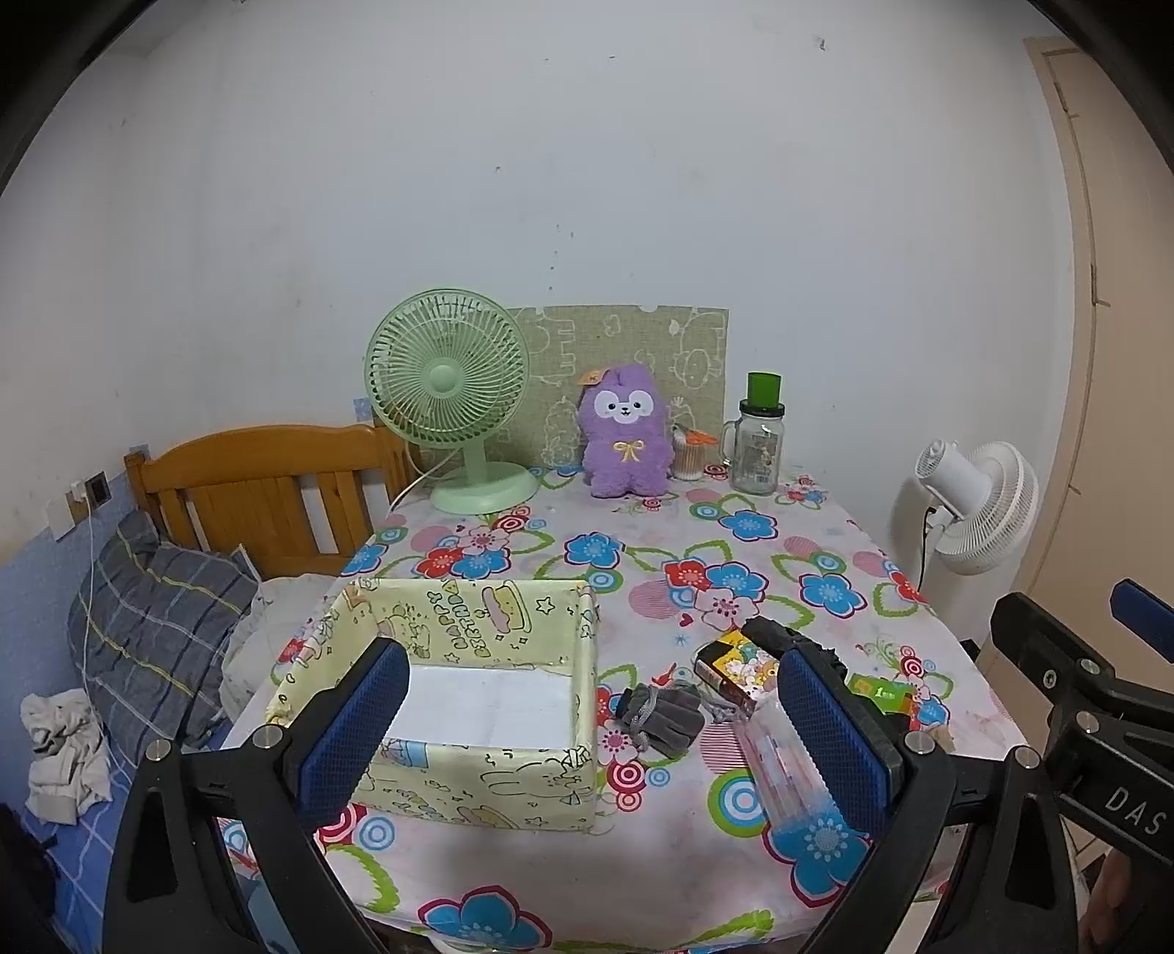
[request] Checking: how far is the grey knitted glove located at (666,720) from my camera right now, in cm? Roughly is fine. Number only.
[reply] 29
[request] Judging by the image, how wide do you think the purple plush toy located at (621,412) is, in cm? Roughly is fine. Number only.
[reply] 12
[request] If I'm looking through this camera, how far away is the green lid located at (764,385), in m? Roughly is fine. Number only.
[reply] 0.62
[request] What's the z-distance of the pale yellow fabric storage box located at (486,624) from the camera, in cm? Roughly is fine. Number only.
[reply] 34
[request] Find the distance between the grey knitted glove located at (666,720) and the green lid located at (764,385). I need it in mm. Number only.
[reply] 513
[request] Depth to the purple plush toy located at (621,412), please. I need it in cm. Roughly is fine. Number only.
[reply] 68
